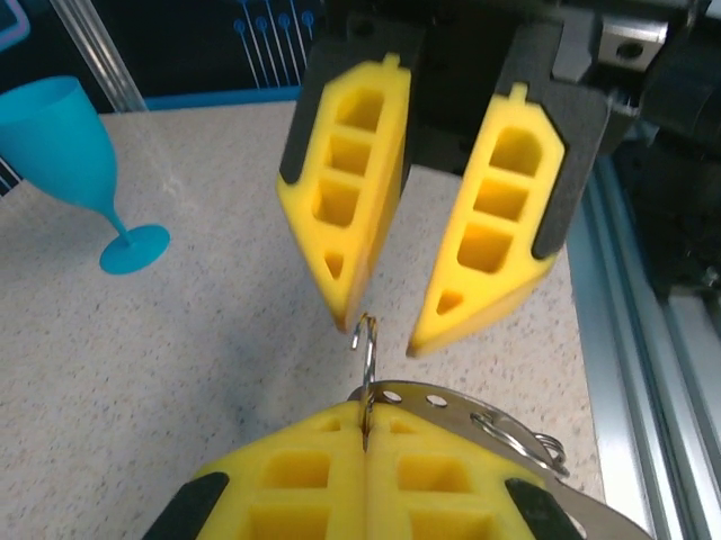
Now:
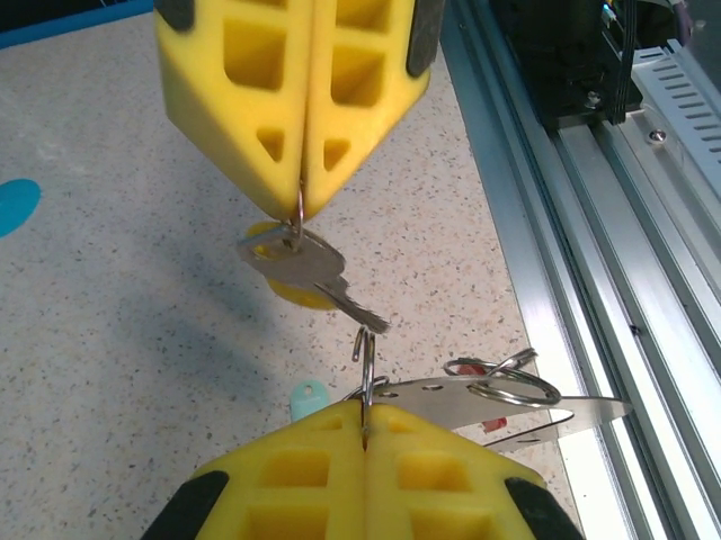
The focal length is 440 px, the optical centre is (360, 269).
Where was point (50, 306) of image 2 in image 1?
[152, 348]
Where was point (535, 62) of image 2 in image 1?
[652, 223]
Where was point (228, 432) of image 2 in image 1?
hidden
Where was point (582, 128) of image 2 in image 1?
[696, 301]
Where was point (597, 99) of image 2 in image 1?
[717, 276]
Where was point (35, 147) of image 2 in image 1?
[174, 199]
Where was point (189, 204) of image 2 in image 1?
[294, 284]
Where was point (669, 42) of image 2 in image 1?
out of view
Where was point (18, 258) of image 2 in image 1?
[137, 296]
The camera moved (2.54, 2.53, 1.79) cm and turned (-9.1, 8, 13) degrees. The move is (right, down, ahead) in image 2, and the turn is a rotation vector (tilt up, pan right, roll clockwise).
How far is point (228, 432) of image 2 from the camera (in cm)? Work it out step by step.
In image 1: hidden, so can't triangulate
Depth ~ 25.2 cm
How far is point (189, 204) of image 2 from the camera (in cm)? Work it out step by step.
In image 1: (294, 284)
Lens distortion: small
With the camera's turn undone = (294, 284) rotated by (9.1, -8, -13) degrees = (227, 236)
Disparity in x = 227 - 189 = 38 px
Pixels from centre = 227 - 360 = -133 px
Depth = (focal length * move right - pixels from centre * move ahead) / disparity = (440 * 2.54 - (-133) * 1.79) / 38 = (1117.6 - (-238.07)) / 38 = 1355.67 / 38 = 35.7 cm
